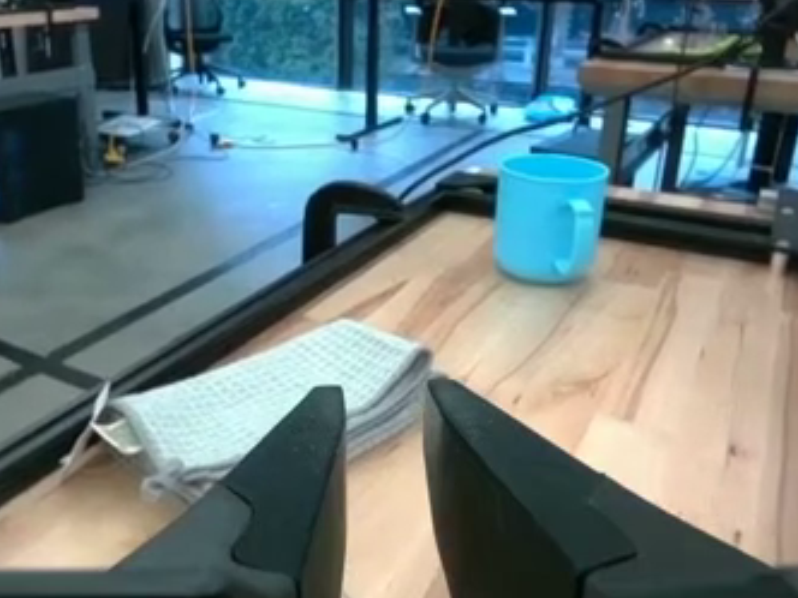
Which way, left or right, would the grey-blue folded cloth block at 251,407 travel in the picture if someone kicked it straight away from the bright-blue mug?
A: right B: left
B
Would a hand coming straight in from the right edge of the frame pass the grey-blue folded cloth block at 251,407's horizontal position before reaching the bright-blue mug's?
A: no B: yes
A
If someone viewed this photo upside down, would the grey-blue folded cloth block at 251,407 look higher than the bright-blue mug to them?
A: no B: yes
B
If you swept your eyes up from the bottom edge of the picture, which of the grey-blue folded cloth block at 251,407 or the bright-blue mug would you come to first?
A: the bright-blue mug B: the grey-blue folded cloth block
B
